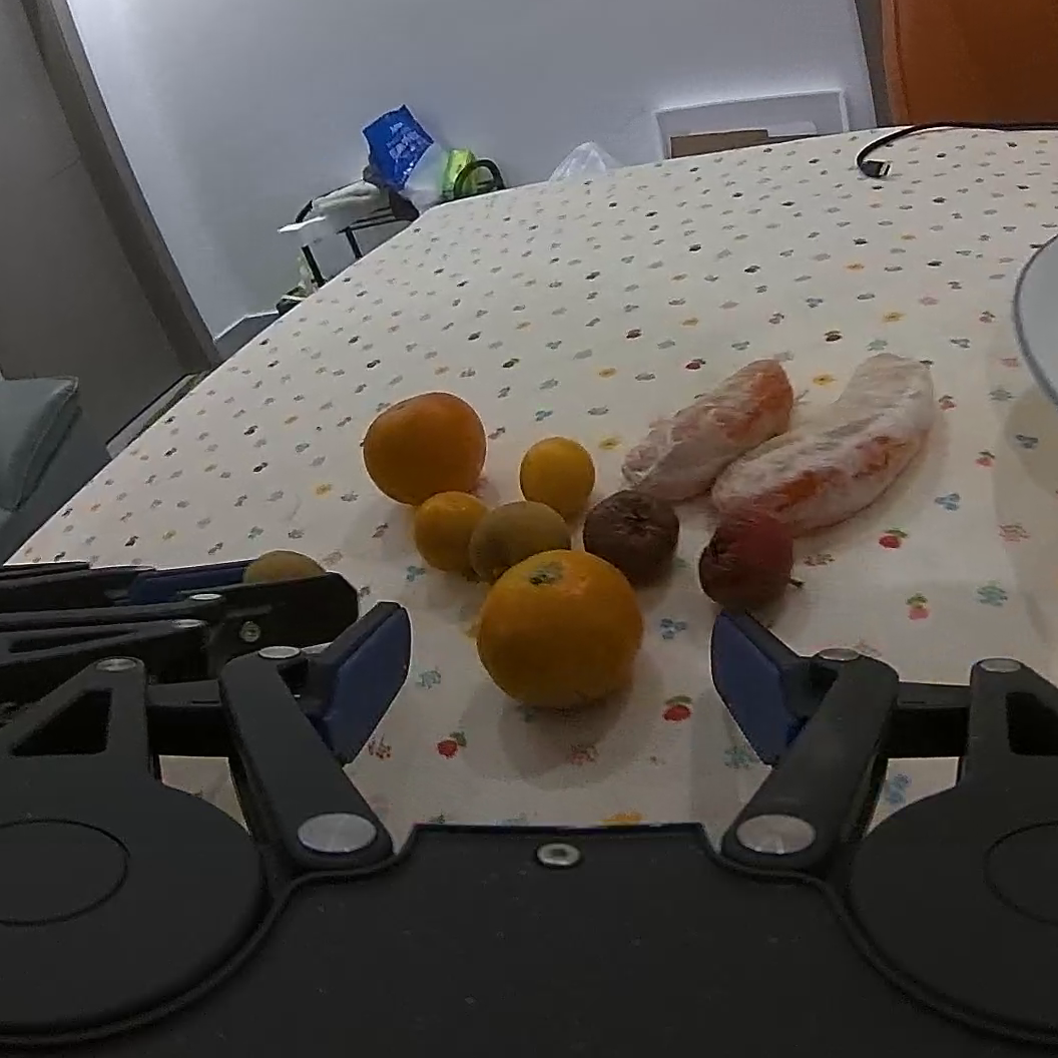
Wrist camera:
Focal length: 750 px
Measure the width of the big orange located at (x=562, y=620) from the image.
A) 74 mm
B) 9 mm
C) 19 mm
D) 37 mm
D)
Tell me: the smaller yellowish fruit located at (x=445, y=521) or the big orange located at (x=562, y=620), which is nearer the camera?
A) the smaller yellowish fruit
B) the big orange
B)
How far from the big orange located at (x=562, y=620) is the brownish fruit located at (x=628, y=530)?
A) 32 mm
B) 45 mm
C) 63 mm
B)
what is distance of the brownish fruit located at (x=628, y=530) to the camera
A) 198 mm
B) 30 mm
C) 106 mm
D) 57 mm
A)
